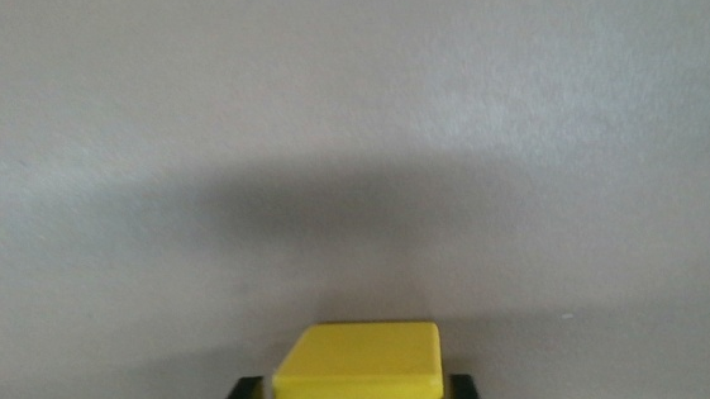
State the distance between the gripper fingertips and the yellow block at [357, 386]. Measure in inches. About 1.3 in
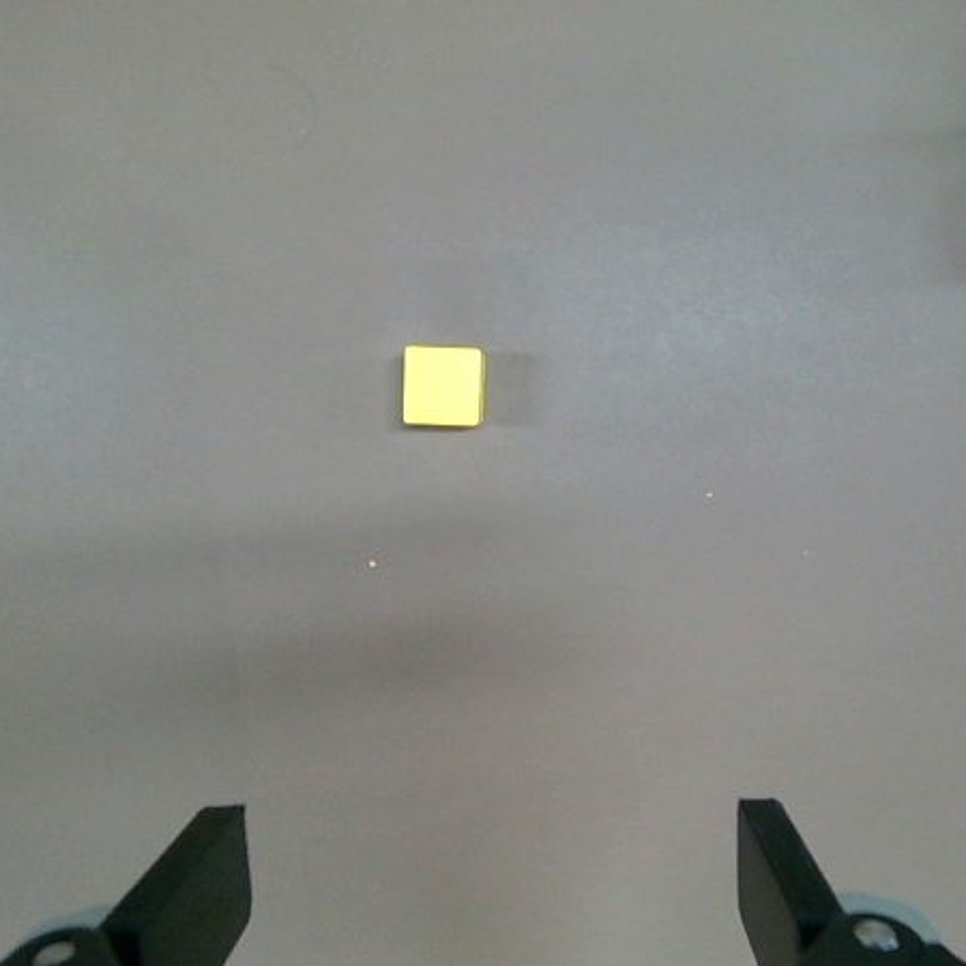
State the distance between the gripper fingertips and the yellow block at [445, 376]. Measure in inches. About 16.2 in
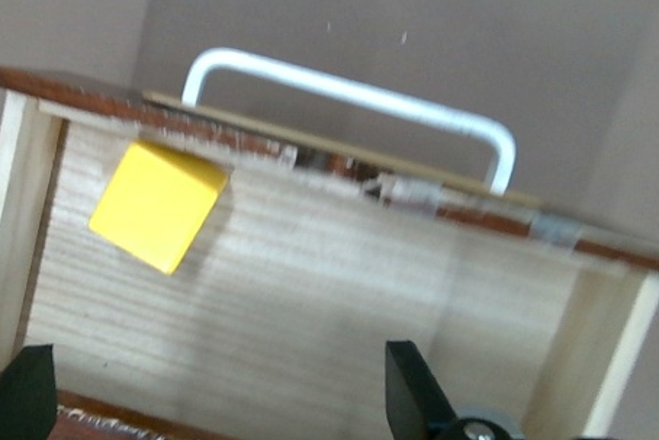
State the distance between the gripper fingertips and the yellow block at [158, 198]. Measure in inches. About 4.6 in
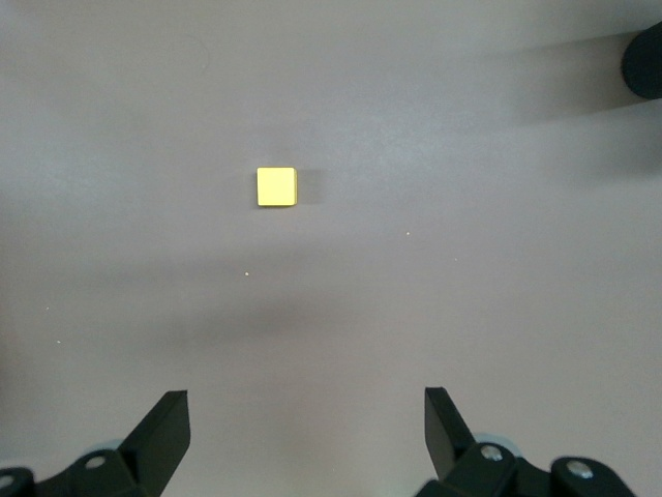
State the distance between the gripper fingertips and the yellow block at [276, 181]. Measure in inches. About 16.3 in
